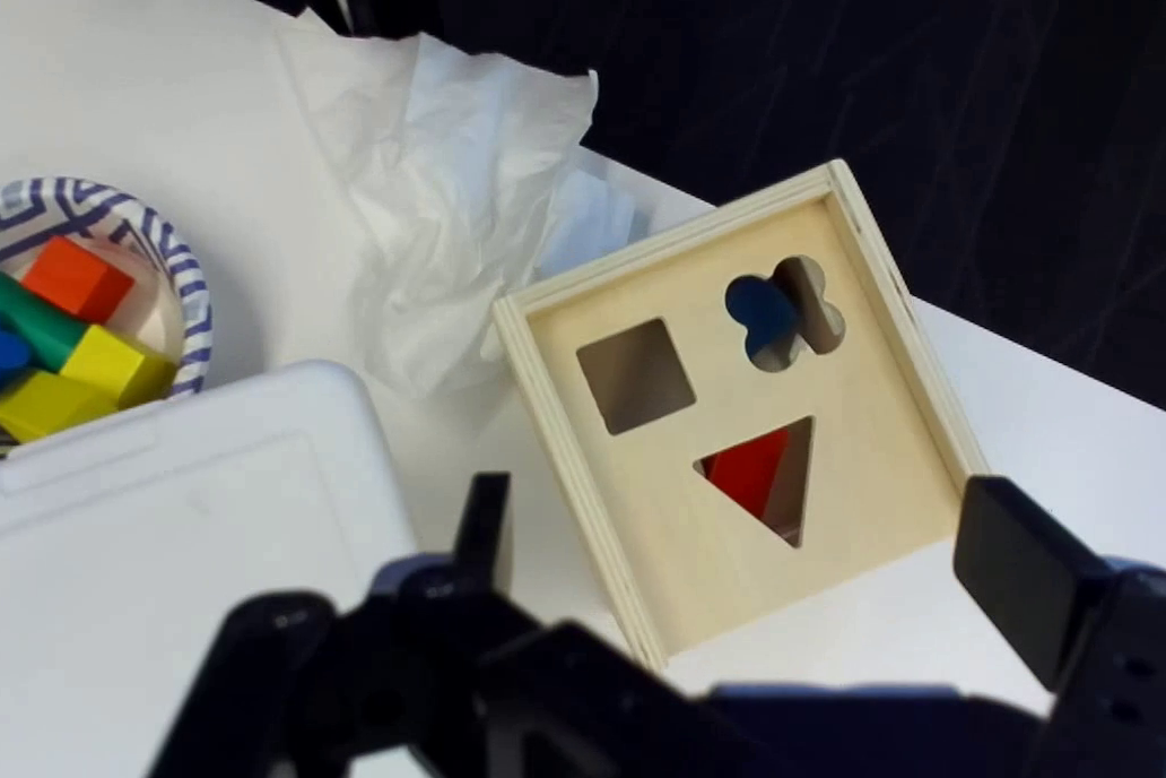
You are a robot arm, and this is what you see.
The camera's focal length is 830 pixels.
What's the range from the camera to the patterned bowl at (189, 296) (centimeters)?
approx. 39.5 centimeters
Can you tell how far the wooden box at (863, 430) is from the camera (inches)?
approx. 11.9 inches
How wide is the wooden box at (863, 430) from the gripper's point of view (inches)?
approx. 5.6 inches
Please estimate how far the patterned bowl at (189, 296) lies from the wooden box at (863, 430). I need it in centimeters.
approx. 31.0 centimeters
